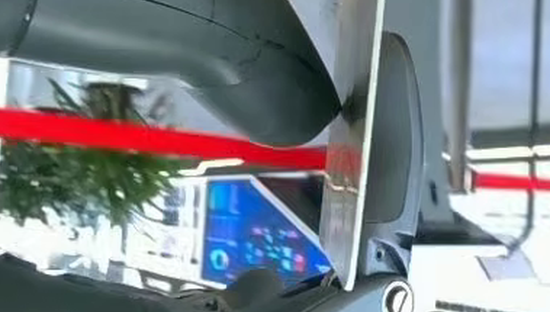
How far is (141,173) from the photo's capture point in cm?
283.5

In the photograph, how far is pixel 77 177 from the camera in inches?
109.91

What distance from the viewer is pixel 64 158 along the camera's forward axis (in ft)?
9.121

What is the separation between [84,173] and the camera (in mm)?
2795

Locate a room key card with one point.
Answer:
(359, 50)
